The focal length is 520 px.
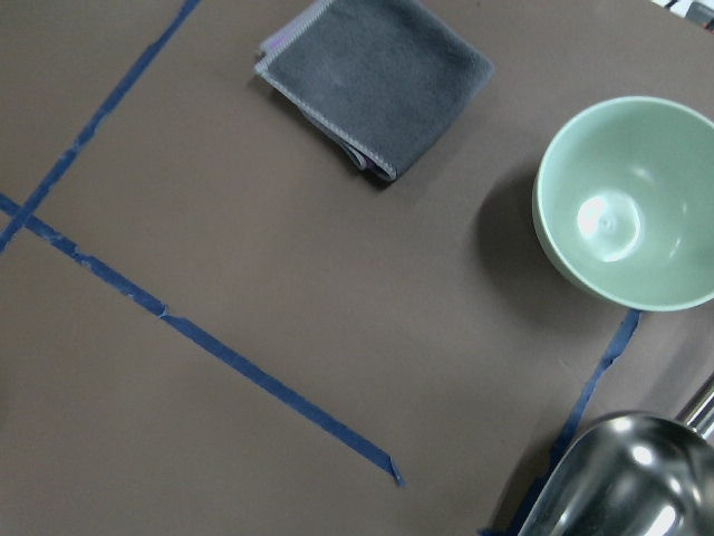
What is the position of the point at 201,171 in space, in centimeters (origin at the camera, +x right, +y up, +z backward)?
(-11.1, 6.7, -36.3)

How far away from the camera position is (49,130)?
14.57 inches

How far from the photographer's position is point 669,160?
0.332 meters

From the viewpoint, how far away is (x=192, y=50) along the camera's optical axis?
379mm

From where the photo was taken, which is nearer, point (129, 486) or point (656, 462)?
point (656, 462)

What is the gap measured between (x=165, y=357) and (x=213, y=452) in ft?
0.228

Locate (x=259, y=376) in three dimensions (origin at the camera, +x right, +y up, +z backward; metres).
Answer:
(-0.065, -0.073, -0.339)

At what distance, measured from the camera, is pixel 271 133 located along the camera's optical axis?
0.367m

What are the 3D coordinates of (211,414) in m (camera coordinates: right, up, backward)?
(-0.096, -0.097, -0.336)

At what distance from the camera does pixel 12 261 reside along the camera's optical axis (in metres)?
0.354

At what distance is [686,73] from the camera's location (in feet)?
1.214

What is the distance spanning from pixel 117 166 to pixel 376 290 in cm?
20.3

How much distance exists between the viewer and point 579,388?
0.335 meters

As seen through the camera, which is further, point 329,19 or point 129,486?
point 329,19

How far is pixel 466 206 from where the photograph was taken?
356 millimetres

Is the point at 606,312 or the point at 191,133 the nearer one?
the point at 606,312

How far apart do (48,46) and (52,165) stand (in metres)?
0.094

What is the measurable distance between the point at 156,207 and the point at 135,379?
11.7cm

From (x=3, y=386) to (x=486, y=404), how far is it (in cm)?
31.8

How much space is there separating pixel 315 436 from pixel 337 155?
19.0 centimetres

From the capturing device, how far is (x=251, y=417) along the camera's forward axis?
13.21 inches
